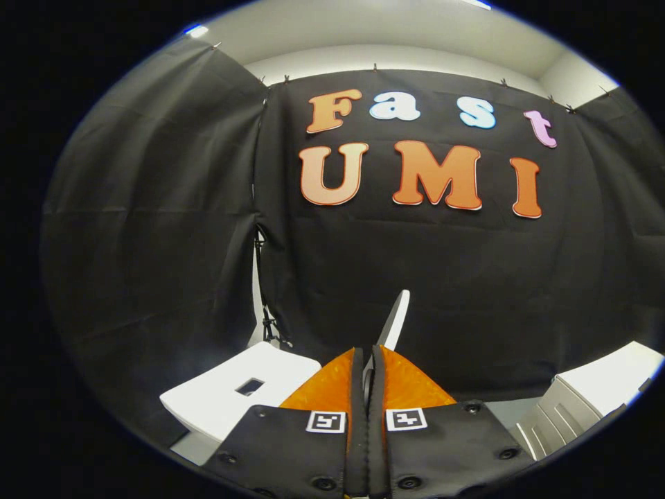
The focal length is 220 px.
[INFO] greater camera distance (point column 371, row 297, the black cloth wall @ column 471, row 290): point column 371, row 297
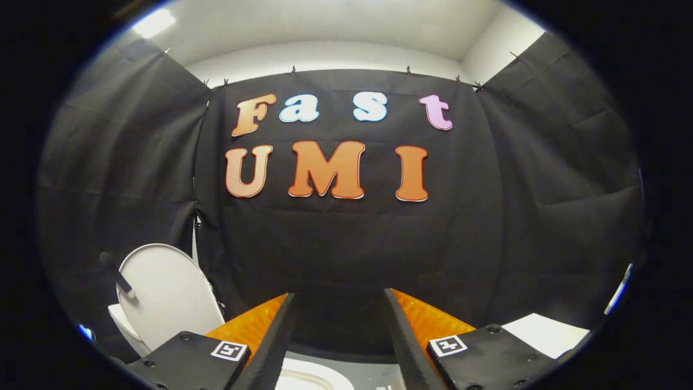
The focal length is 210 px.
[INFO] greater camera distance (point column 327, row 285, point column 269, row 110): point column 269, row 110
